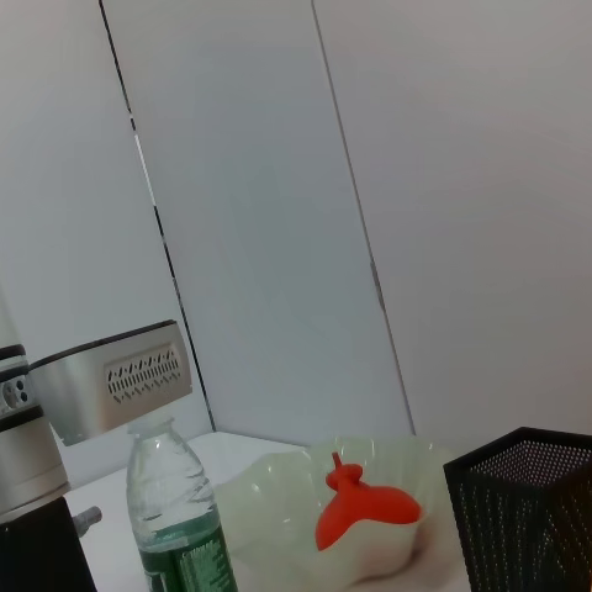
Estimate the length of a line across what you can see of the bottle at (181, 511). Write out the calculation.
True size ~ 6.0 cm
Opposite edges: (130, 524), (214, 503)
Apparent size = sqrt((214 - 130)**2 + (524 - 503)**2) = 87 px
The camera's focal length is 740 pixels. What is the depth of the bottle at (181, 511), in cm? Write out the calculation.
Distance from the camera = focal length * true size / apparent size = 740 * 6.0 / 87 = 51.0 cm
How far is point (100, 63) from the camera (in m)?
1.028
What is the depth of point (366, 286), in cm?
73.9
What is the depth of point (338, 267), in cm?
76.6
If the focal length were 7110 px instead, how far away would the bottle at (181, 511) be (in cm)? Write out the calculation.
Distance from the camera = focal length * true size / apparent size = 7110 * 6.0 / 87 = 490.3 cm
